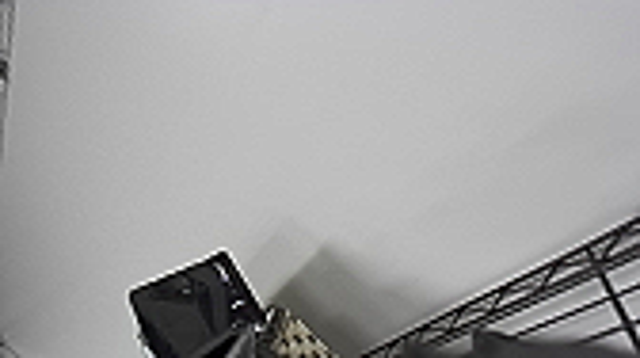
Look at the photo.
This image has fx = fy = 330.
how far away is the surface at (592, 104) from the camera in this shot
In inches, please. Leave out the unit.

11.0

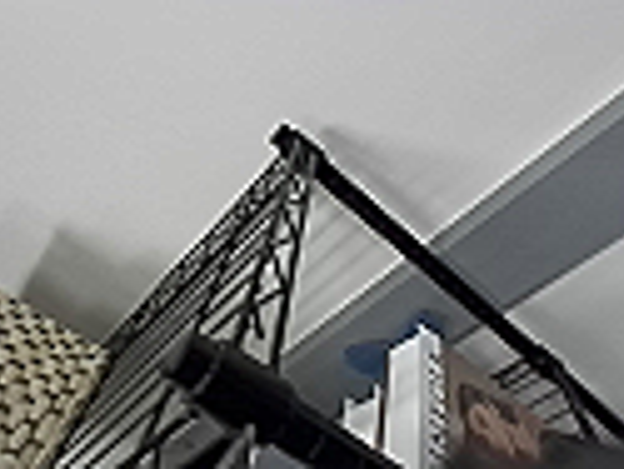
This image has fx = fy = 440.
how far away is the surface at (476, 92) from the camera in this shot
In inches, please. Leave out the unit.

17.3

